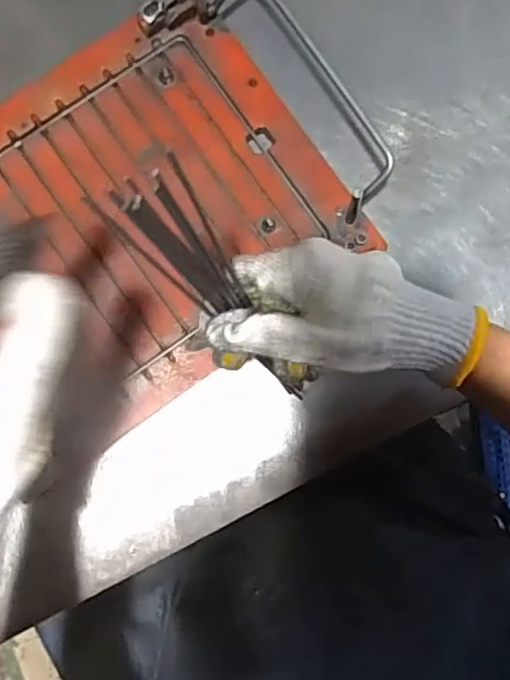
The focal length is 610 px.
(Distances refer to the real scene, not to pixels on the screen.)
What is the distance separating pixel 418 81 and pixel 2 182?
313 millimetres

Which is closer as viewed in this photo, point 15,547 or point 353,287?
point 353,287

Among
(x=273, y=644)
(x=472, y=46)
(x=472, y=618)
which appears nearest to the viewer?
(x=472, y=618)

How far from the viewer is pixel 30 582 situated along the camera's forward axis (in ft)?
1.405

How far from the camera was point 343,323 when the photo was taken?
313 millimetres

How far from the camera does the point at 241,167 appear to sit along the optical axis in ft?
1.462

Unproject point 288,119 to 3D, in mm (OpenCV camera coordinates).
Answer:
(25, -158, 450)

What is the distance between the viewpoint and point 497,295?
0.443 meters

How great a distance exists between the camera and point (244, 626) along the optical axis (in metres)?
0.328

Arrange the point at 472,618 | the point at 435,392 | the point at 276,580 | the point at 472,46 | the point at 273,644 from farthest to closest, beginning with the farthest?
1. the point at 472,46
2. the point at 435,392
3. the point at 276,580
4. the point at 273,644
5. the point at 472,618

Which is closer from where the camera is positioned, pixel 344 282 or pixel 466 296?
pixel 344 282

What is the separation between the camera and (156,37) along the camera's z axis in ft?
1.500

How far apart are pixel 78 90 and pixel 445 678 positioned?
0.431m

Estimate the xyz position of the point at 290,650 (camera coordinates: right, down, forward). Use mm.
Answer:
(17, 149, 283)

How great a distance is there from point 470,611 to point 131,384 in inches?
10.52

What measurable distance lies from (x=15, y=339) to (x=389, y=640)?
209mm

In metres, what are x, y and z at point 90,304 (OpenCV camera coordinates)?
(-0.113, -0.024, 0.437)

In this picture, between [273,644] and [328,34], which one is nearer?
[273,644]

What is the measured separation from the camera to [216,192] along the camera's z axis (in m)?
0.441

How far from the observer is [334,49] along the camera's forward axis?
0.472m

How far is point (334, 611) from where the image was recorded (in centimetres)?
29.5

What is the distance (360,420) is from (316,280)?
15.6 centimetres

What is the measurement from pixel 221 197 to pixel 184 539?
244mm
